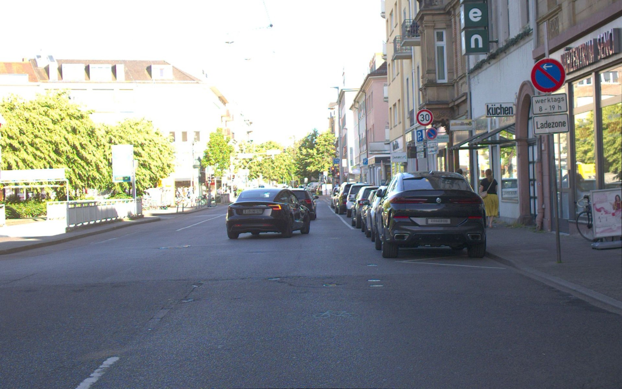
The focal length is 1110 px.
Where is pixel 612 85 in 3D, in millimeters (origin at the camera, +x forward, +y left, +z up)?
(23261, -6361, 2193)

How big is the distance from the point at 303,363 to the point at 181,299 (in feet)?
19.4

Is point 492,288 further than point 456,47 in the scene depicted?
No

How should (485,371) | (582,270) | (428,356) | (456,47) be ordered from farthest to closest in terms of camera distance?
1. (456,47)
2. (582,270)
3. (428,356)
4. (485,371)

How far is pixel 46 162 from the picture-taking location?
6683 cm

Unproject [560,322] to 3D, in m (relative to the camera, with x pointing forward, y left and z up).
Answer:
(11.62, -2.64, -1.37)

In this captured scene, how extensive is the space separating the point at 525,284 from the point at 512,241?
1061cm

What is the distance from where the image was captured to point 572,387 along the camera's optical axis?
8.30 meters

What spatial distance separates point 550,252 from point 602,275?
5092 mm

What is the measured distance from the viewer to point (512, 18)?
3369 centimetres

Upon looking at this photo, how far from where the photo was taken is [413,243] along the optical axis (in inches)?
818

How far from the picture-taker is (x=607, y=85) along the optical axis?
76.1 ft

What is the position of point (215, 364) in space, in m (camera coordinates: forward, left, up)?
(9.25, 0.78, -1.44)

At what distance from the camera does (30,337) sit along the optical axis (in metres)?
11.4

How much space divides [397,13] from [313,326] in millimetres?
69111

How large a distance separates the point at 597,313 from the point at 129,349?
17.4 feet

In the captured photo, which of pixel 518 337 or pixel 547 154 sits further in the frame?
pixel 547 154

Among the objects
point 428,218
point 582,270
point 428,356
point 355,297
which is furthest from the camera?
point 428,218

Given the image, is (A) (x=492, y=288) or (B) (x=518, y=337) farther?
(A) (x=492, y=288)

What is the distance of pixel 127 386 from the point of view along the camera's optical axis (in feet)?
27.7

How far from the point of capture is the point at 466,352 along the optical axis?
9.83 metres

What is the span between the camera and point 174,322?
12.3 metres

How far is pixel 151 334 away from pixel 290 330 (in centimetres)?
142
